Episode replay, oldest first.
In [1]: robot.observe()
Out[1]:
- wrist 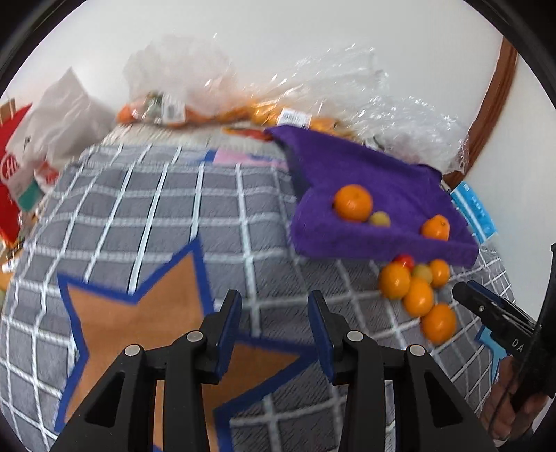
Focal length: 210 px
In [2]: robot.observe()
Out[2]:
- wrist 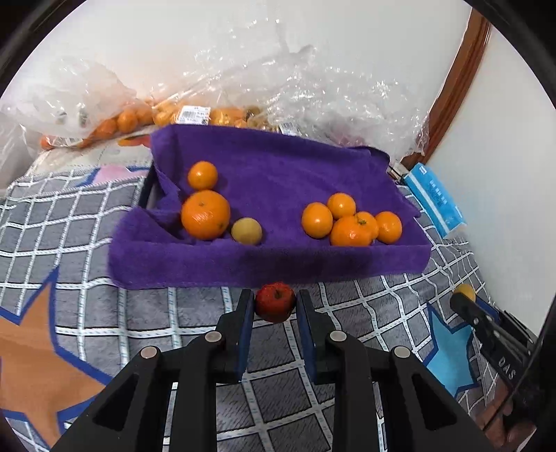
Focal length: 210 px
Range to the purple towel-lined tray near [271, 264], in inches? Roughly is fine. ~6 inches
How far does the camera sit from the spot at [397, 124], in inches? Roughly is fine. ~16 inches
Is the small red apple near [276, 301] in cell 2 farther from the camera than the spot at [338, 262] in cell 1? No
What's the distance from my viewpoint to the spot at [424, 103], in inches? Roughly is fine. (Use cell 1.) ~10 inches
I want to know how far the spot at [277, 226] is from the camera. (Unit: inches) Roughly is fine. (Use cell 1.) ~7 inches
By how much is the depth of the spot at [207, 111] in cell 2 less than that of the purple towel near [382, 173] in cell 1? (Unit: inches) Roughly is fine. 2 inches
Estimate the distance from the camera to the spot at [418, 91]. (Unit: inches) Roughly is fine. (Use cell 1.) ~14 inches
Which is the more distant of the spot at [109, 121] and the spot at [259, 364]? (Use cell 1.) The spot at [109, 121]
